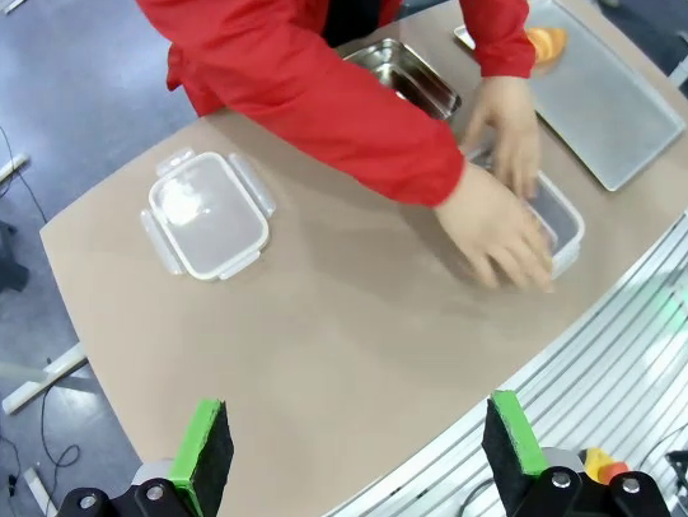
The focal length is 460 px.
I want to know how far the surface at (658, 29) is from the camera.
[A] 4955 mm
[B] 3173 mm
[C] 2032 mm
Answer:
C
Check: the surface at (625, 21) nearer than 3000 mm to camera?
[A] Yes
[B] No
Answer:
A
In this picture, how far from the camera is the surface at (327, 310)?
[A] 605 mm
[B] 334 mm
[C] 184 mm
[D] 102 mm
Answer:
A
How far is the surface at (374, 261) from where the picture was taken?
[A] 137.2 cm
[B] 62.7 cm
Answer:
B
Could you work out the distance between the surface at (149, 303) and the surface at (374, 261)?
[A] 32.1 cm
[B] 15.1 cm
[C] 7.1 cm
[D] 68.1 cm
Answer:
A
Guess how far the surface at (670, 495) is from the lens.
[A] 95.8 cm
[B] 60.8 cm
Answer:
B
